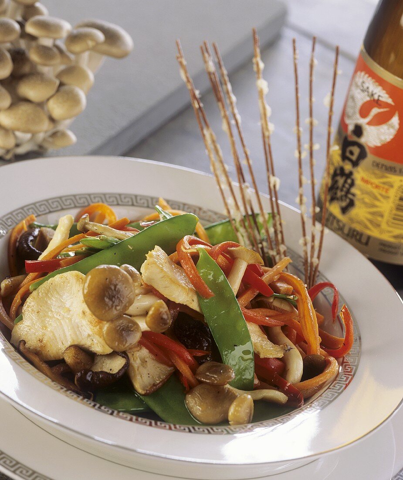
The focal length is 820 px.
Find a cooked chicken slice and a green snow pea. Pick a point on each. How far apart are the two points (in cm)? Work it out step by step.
Cooked chicken slice: pixel (60, 320), depth ≈ 35.3 cm
Green snow pea: pixel (134, 246), depth ≈ 38.1 cm
Gap across the image ≈ 4.3 cm
Depth gap = 38.1 - 35.3 = 2.8 cm
Total distance = sqrt(gap across the image^2 + depth gap^2) = sqrt(4.3^2 + 2.8^2) = 5.1 cm
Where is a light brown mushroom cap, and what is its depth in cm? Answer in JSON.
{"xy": [112, 38], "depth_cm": 48.5}
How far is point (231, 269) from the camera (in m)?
0.384
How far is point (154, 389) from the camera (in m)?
0.353
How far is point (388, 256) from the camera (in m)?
0.480
